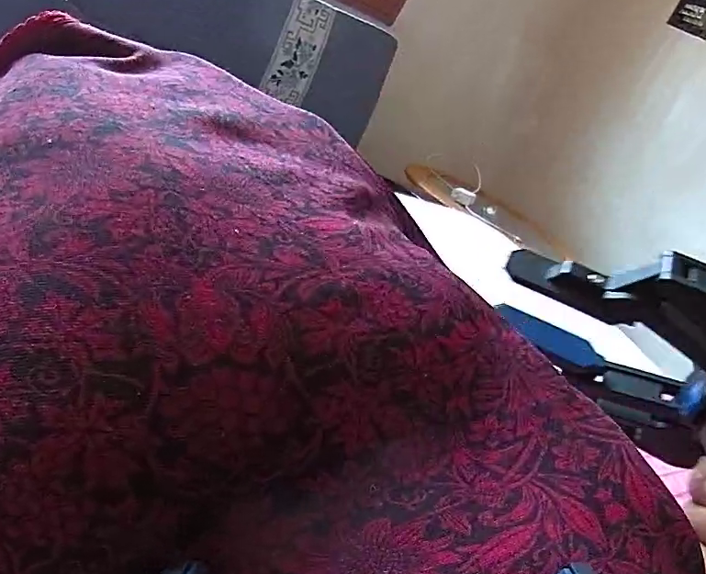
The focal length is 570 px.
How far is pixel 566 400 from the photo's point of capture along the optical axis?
5.47 inches

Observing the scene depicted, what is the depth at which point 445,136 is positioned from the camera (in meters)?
1.762

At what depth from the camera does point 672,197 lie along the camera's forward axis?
142.1 centimetres

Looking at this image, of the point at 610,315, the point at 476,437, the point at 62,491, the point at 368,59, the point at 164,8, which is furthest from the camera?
the point at 368,59

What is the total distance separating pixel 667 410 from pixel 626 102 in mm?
1664

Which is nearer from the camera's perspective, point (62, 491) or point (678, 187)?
point (62, 491)

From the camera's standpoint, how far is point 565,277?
0.650 ft

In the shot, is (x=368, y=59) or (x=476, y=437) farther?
(x=368, y=59)

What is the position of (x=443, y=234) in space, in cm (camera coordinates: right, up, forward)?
(9.7, 5.9, 61.1)

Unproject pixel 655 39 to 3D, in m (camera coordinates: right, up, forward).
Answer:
(0.927, 0.847, 1.505)

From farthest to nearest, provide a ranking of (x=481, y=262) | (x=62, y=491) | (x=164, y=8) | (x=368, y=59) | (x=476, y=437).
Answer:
(x=368, y=59) → (x=164, y=8) → (x=481, y=262) → (x=476, y=437) → (x=62, y=491)

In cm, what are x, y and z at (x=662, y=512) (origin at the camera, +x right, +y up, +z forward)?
(8.0, -5.4, 12.1)

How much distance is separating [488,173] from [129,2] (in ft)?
4.323

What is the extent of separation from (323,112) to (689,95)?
1.064 meters

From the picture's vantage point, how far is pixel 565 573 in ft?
0.310

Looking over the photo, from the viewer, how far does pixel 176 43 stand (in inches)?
41.48

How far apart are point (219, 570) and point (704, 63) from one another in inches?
72.17

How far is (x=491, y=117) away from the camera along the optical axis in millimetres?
1798

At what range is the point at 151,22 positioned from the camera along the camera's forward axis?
100.4 centimetres

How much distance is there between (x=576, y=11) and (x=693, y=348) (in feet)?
6.394

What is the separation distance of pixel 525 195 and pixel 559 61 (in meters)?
0.510

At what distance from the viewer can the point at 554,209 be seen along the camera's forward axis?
171.5cm
